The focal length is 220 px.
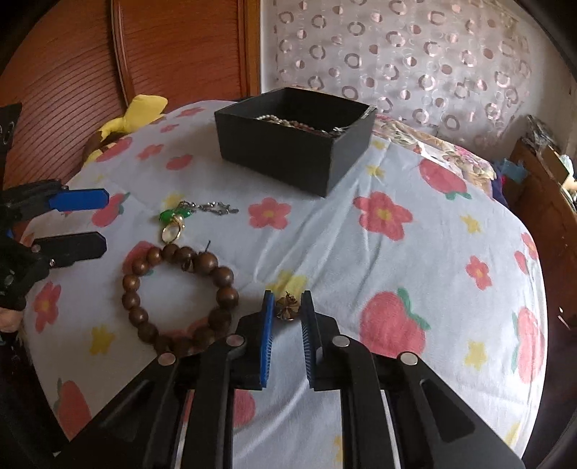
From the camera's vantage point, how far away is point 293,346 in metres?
0.114

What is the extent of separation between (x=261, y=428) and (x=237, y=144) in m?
0.223

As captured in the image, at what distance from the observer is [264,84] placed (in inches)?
72.97

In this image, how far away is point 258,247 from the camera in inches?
6.10

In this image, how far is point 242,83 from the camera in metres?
1.031

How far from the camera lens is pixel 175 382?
0.058m

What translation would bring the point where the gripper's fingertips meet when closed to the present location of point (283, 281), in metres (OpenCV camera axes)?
(-0.004, -0.012, 0.010)

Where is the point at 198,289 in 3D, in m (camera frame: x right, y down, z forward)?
(-0.058, 0.030, 0.134)

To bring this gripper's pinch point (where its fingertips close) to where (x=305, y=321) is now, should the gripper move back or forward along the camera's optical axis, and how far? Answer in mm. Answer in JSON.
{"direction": "back", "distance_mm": 35}

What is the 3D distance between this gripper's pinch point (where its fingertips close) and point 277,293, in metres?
0.010

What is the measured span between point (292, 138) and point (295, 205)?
2.14 inches

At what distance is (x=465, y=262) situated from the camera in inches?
5.87

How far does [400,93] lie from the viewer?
4.452 feet

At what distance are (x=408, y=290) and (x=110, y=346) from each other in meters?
0.208

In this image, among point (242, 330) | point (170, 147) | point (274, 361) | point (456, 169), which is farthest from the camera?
point (456, 169)

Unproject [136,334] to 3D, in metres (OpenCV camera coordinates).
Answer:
(-0.098, 0.059, 0.110)

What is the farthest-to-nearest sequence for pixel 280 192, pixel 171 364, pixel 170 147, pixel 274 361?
1. pixel 170 147
2. pixel 280 192
3. pixel 274 361
4. pixel 171 364

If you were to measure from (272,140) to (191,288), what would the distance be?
0.130 meters

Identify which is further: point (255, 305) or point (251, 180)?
point (251, 180)

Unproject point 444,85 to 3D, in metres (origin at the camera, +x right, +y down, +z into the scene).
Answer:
(1.247, -1.253, 1.078)

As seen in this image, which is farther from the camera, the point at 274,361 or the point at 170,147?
the point at 170,147

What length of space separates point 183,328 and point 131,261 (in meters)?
0.075

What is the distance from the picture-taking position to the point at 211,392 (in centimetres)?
5.3

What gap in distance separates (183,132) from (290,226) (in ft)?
0.831

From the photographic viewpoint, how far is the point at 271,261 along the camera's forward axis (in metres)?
0.149

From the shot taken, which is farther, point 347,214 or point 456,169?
point 456,169

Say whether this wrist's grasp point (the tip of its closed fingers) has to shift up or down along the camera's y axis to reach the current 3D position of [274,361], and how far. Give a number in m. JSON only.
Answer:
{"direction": "down", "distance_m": 0.028}
